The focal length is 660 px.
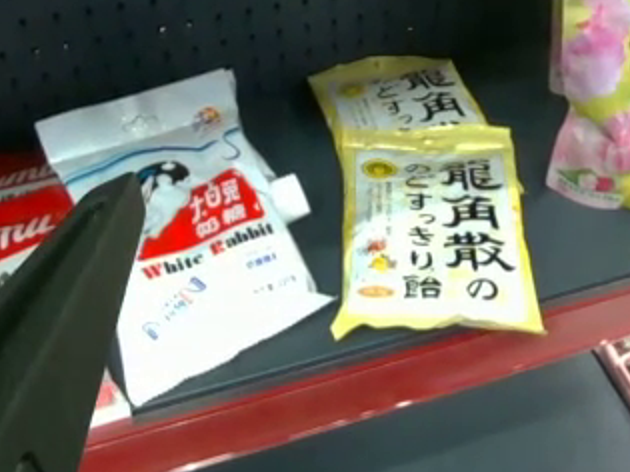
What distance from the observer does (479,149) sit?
20.16 inches

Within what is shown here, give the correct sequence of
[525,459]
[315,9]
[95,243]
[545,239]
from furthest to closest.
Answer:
[525,459] > [315,9] > [545,239] > [95,243]

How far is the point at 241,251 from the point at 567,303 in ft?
0.733

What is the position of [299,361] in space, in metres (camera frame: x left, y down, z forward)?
(0.009, 0.079, 0.415)

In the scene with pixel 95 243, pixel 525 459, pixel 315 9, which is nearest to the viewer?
pixel 95 243

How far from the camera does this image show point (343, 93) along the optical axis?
1.867 ft

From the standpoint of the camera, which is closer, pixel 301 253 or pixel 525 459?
pixel 301 253

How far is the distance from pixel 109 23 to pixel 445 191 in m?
0.292

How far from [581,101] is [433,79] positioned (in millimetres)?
159

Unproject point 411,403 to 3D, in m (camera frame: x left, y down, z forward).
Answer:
(-0.064, 0.111, 0.433)

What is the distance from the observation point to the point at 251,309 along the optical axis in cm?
42.0

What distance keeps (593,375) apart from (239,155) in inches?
23.32

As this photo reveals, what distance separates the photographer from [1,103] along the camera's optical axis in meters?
0.544

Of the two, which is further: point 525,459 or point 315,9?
point 525,459

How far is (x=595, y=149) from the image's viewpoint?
0.460 m

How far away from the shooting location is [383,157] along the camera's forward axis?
51.1cm

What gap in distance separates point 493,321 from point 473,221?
0.081 metres

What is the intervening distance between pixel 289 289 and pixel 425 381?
108mm

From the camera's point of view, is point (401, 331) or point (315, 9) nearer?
point (401, 331)

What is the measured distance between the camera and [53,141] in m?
0.472

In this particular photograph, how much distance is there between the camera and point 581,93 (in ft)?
1.440

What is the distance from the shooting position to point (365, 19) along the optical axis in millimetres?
578

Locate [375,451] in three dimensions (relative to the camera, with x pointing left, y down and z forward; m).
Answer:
(-0.072, 0.256, 0.777)
